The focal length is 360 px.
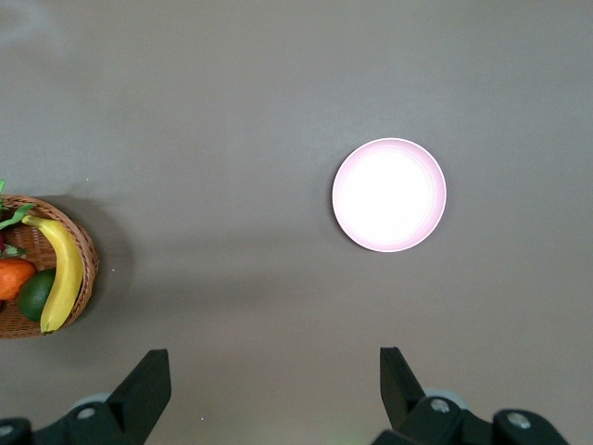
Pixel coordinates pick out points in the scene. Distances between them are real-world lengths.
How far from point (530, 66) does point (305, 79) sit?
1.267 ft

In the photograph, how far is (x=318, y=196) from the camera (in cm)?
64.3

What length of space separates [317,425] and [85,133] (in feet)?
2.289

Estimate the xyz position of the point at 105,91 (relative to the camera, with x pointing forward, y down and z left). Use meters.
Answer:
(0.628, -0.234, 0.342)

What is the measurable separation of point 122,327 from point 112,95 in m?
0.428

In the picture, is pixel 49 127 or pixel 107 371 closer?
pixel 49 127

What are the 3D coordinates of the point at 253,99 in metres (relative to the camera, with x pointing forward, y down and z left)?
(0.625, -0.217, 0.079)

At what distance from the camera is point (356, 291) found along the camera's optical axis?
663 millimetres

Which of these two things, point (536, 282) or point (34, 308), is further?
point (536, 282)

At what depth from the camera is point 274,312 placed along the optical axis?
0.671 meters

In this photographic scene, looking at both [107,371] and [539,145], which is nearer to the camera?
[539,145]

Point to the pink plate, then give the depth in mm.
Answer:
(389, 195), 633 mm

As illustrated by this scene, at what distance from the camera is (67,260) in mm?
596

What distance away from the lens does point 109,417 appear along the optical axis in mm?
102

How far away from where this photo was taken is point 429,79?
0.614 m

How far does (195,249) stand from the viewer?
660 millimetres

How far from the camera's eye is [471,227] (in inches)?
25.36

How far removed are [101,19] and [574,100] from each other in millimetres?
830
